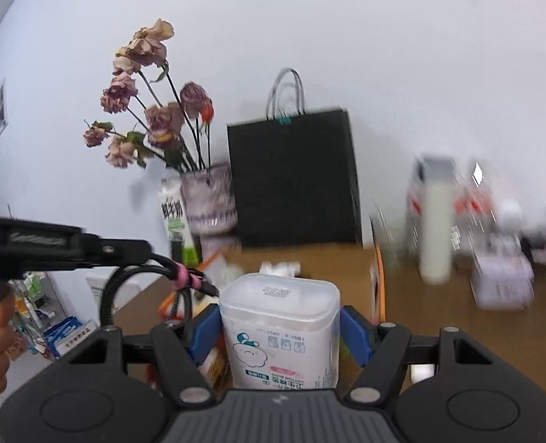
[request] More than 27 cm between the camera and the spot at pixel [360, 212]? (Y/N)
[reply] Y.
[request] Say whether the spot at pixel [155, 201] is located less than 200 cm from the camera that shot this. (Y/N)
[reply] Y.
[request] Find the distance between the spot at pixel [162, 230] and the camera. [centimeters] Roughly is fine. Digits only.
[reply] 89
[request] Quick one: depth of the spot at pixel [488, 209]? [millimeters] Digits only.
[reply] 481
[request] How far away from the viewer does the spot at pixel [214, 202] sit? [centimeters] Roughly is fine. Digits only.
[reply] 64
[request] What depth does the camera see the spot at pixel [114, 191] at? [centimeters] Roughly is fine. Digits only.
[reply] 92
